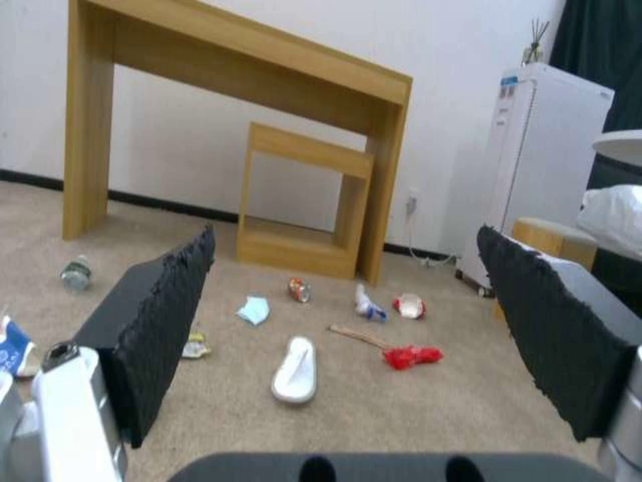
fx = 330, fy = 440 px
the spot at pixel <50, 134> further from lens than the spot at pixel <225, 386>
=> Yes
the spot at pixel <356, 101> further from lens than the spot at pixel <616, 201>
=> No
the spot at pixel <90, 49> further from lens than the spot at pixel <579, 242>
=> No
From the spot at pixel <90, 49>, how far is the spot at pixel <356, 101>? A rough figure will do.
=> 4 feet
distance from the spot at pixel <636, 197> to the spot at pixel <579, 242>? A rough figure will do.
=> 4 feet
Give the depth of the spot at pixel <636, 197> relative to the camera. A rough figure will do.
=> 7 feet
